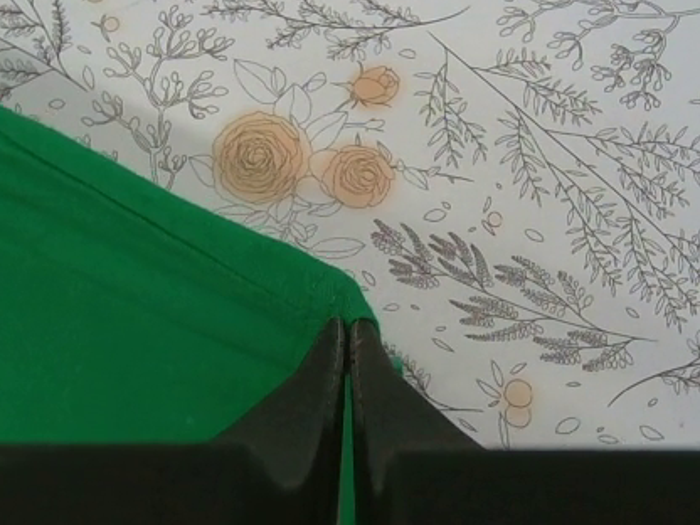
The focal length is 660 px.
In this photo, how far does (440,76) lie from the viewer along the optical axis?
0.894 ft

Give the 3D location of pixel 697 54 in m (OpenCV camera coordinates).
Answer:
(0.146, -0.087, 0.273)

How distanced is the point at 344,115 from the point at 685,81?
143 millimetres

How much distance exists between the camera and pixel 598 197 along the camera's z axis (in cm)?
26.2

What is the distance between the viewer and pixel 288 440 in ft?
0.270

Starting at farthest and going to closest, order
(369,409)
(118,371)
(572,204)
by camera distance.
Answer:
(572,204)
(118,371)
(369,409)

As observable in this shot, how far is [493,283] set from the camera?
25.6 cm

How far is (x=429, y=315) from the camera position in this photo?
254 mm

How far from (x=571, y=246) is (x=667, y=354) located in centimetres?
5.4

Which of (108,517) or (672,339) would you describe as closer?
(108,517)

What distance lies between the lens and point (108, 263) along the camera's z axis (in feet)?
0.796

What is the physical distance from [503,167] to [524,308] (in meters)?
0.057

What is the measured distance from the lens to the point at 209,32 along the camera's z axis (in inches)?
10.96

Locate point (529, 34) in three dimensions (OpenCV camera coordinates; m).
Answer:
(0.076, -0.096, 0.276)

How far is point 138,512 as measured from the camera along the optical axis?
0.032 meters

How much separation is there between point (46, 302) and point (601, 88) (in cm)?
23.4

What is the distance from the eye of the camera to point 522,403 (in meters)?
0.247

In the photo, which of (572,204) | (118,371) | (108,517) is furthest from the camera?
(572,204)

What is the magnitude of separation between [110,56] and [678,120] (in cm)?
23.8

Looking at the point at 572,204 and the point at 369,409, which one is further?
the point at 572,204

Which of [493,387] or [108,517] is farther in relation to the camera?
[493,387]

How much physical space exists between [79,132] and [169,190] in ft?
0.152

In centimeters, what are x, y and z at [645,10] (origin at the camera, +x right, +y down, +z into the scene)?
(12.6, -10.7, 27.7)
